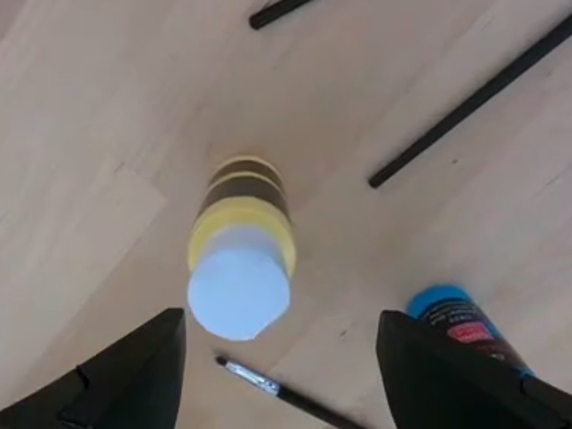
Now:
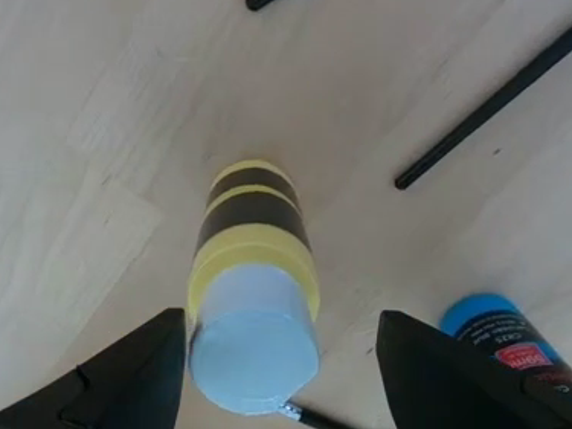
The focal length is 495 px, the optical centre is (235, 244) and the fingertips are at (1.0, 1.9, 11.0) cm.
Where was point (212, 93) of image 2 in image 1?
[216, 97]
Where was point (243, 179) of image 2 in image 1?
[239, 167]
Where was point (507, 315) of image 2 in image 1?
[461, 302]
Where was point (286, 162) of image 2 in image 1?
[275, 160]
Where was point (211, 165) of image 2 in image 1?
[211, 158]
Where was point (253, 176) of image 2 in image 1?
[248, 166]
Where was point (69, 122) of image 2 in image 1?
[90, 116]
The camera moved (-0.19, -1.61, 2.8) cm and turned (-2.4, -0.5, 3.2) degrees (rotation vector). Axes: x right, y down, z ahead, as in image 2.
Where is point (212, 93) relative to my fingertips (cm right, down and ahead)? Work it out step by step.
Match in image 1: (216, 97)
Lens distortion: small
Corrected for the turn = (216, 97) rotated by (2.4, 0.5, -3.2) degrees = (211, 75)
Shift in y = 75 - 93 = -18 px
Pixels from centre = 75 - 244 = -169 px
Depth = (focal length * move down - pixels from centre * move ahead) / shift = (495 * (-1.61) - (-169) * 2.8) / (-18) = (-796.95 - (-473.2)) / (-18) = -323.75 / (-18) = 18.0 cm
Right of the camera = (x - centre x) * depth / focal length = (212 - 235) * 18.0 / 495 = -0.8 cm
Down from the camera = (y - centre y) * depth / focal length = (93 - 244) * 18.0 / 495 = -5.5 cm
From the fingertips = (right, down, depth) - fingertips = (-0.8, -5.5, 18.0) - (1.0, 1.9, 11.0) = (-1.8, -7.4, 7.0) cm
Would closing now pinch that exact spot? no
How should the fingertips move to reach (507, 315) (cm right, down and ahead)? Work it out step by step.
Match in image 1: (461, 302)
Lens distortion: small
Corrected for the turn = (461, 302) rotated by (2.4, 0.5, -3.2) degrees = (468, 268)
Shift in y = 268 - 315 = -47 px
Pixels from centre = 268 - 244 = 24 px
Depth = (focal length * move down - pixels from centre * move ahead) / shift = (495 * (-1.61) - 24 * 2.8) / (-47) = (-796.95 - 67.2) / (-47) = -864.15 / (-47) = 18.4 cm
Right of the camera = (x - centre x) * depth / focal length = (507 - 235) * 18.4 / 495 = 10.1 cm
Down from the camera = (y - centre y) * depth / focal length = (315 - 244) * 18.4 / 495 = 2.6 cm
From the fingertips = (right, down, depth) - fingertips = (10.1, 2.6, 18.4) - (1.0, 1.9, 11.0) = (9.1, 0.7, 7.4) cm
Would closing now pinch that exact spot? no
